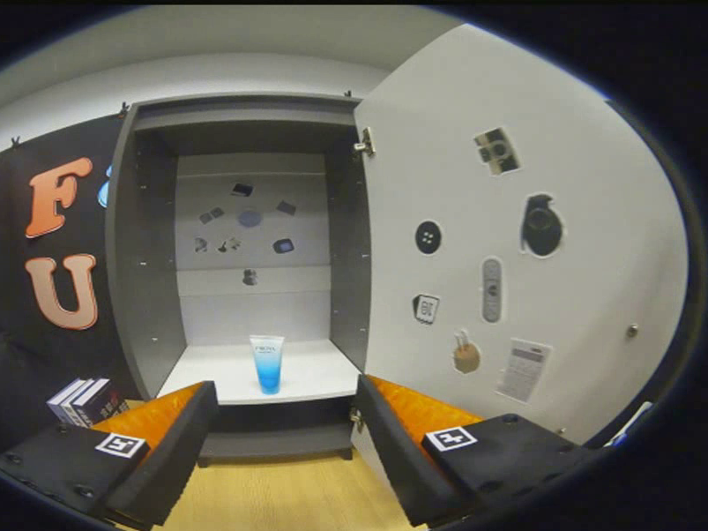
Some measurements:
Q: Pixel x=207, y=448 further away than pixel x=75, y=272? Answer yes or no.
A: No
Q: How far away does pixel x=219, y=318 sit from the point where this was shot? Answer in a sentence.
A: The camera is 0.679 metres from pixel x=219, y=318.
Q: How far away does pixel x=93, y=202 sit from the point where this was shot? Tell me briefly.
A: 0.608 metres from the camera.
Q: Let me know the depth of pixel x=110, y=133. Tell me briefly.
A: Estimated at 0.604 metres.
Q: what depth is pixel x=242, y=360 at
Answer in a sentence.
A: Pixel x=242, y=360 sits about 0.612 metres away.
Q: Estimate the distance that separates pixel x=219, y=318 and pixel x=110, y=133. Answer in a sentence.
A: It's about 0.814 metres.
